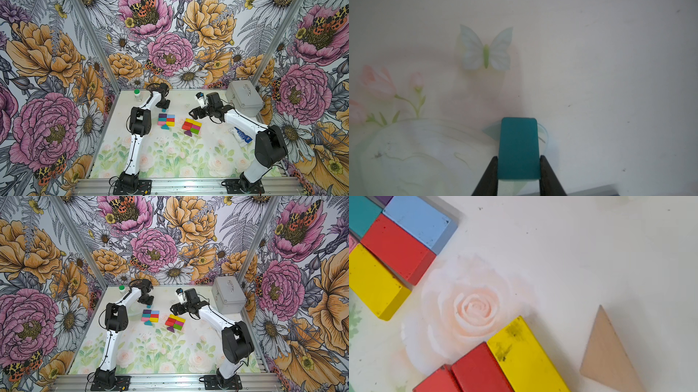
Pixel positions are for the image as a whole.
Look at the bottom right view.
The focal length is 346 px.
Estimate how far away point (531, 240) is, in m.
0.269
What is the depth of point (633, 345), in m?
0.228
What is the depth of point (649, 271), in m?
0.240
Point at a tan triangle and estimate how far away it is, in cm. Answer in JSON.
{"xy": [614, 362], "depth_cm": 20.4}
